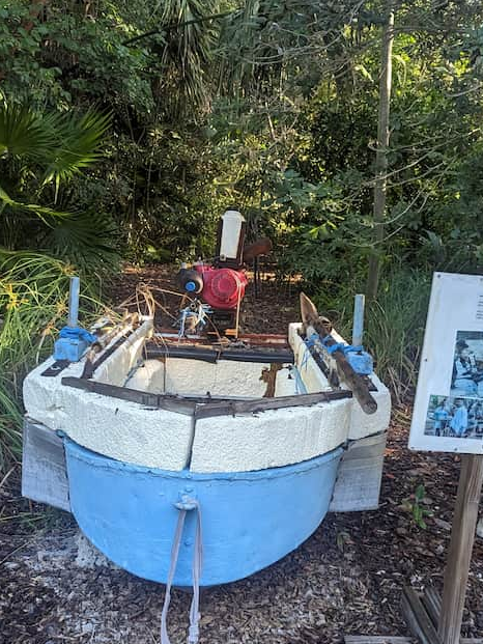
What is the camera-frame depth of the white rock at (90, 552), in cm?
307.2
